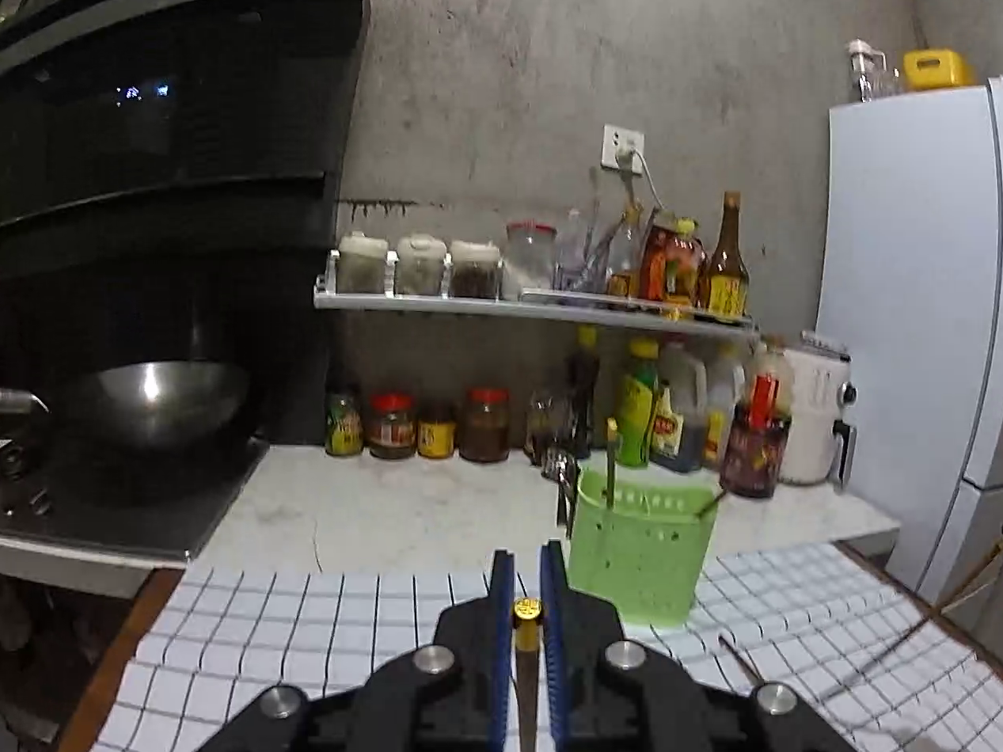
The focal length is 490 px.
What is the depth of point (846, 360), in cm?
83.2
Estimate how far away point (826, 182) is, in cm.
91.4
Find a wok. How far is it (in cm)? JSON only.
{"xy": [173, 411], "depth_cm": 56.5}
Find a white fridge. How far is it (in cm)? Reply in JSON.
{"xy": [917, 293], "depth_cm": 71.1}
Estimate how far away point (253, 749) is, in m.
0.052
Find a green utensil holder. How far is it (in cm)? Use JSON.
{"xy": [640, 554], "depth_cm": 45.7}
